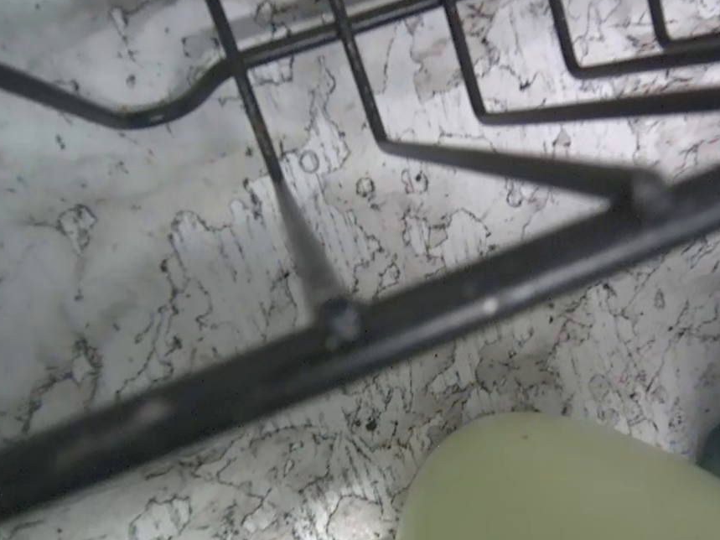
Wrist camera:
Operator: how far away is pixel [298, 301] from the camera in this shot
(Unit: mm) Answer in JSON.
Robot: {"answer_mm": 153}
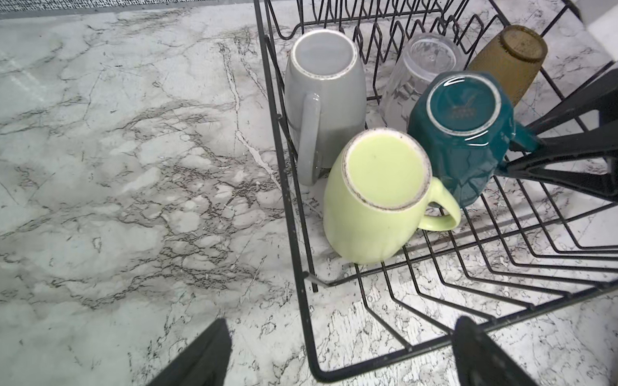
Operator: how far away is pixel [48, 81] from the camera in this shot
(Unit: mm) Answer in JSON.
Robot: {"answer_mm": 360}
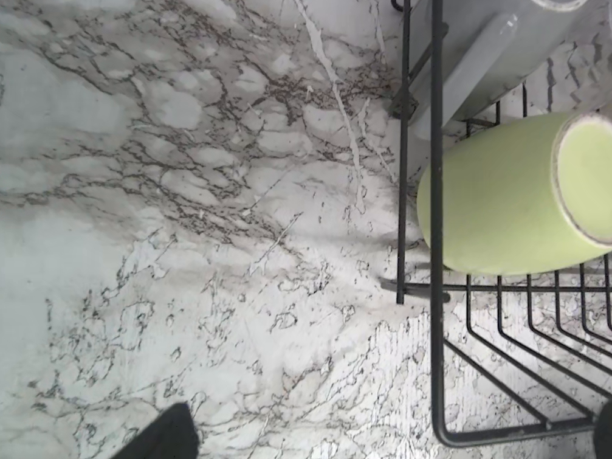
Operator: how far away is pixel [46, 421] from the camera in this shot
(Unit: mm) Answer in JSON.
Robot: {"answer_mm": 229}
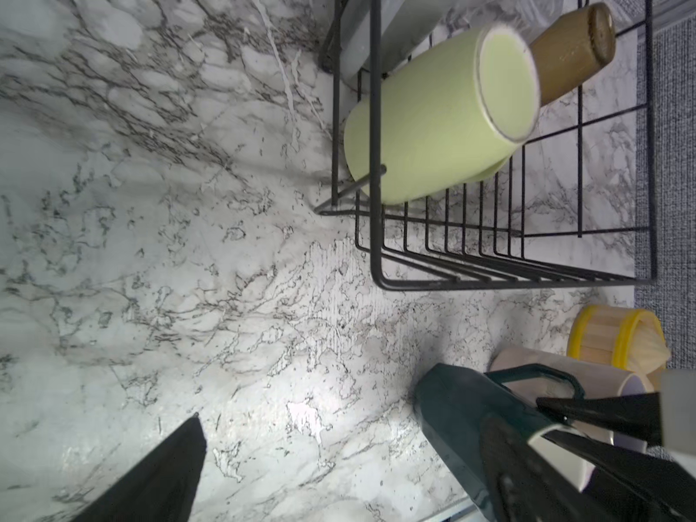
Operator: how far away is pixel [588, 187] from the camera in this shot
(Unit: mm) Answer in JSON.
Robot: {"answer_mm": 483}
